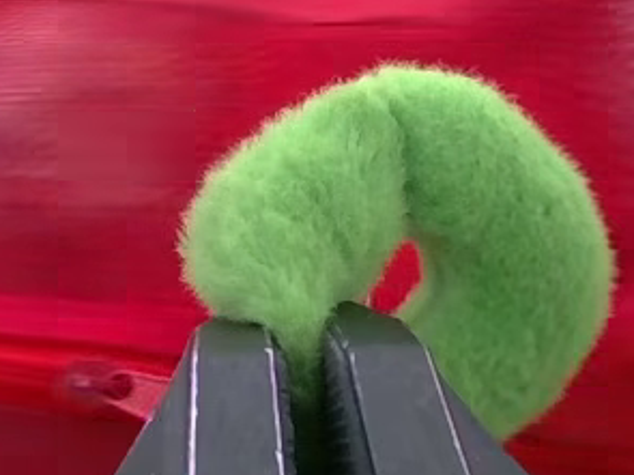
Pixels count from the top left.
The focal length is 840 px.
Query: Tell me how far into the scene point (579,205) sits, measured from the camera. Round it. Spell it out.
Result: Four inches
Query: I'd like the distance from the camera to point (445,132). Round it. Spell it out.
Result: Four inches
Query: is point (460,385) behind point (231,334) depth-wise
Result: Yes
Query: Along the viewing direction, how far away is point (280,246)? Round it. Spell it out.
Result: Three inches
